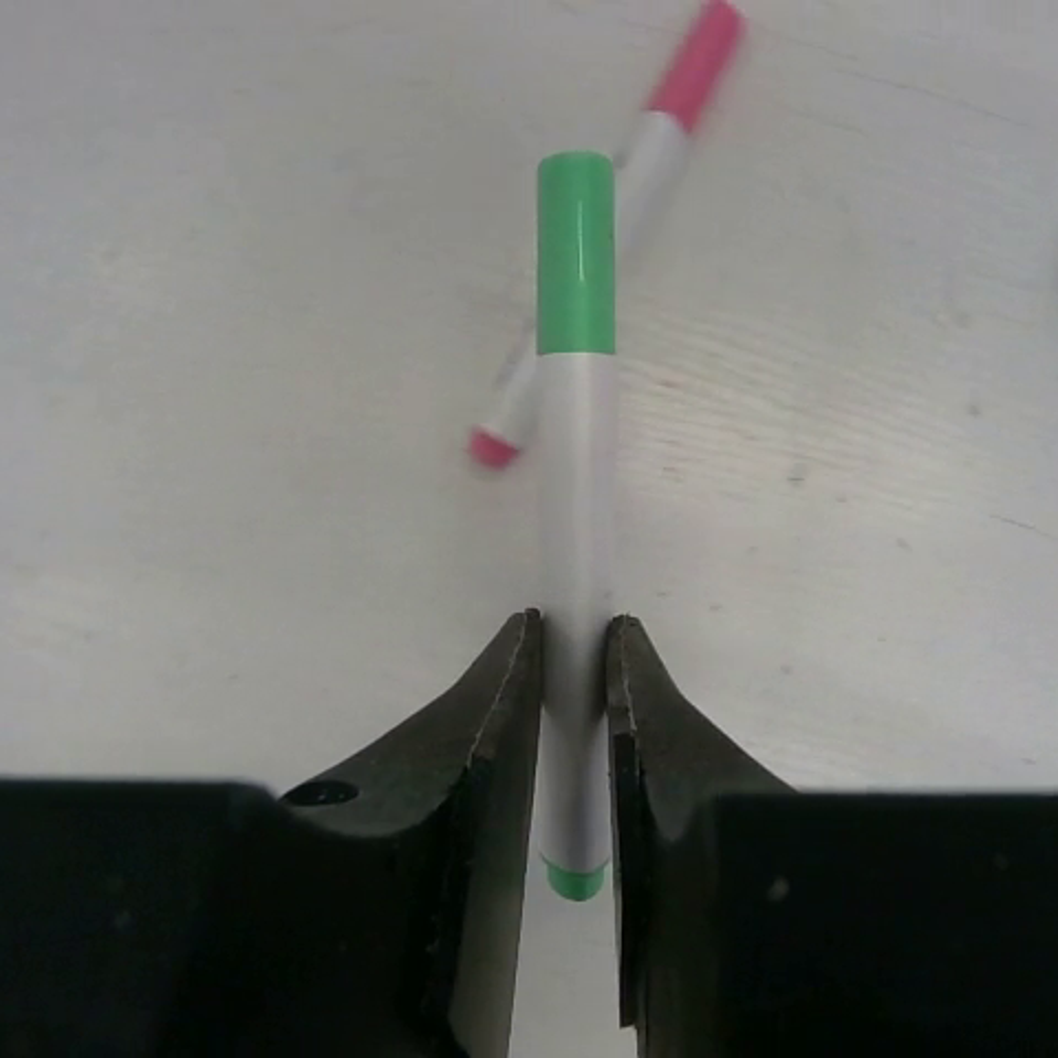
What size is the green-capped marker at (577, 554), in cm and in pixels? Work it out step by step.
Real size ≈ 12.2 cm
Opposite edges: (574, 153), (581, 900)
Apparent size = √((581 − 574)² + (900 − 153)²) = 747 px
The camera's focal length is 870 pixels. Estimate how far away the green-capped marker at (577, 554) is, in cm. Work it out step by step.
Depth = focal length × real size / apparent size = 870 × 12.2 / 747 = 14.2 cm
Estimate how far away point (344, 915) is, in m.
0.048
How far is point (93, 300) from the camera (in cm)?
21.4
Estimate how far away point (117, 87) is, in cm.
21.2
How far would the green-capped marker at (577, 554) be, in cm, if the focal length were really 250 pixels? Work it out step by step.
Depth = focal length × real size / apparent size = 250 × 12.2 / 747 = 4.1 cm
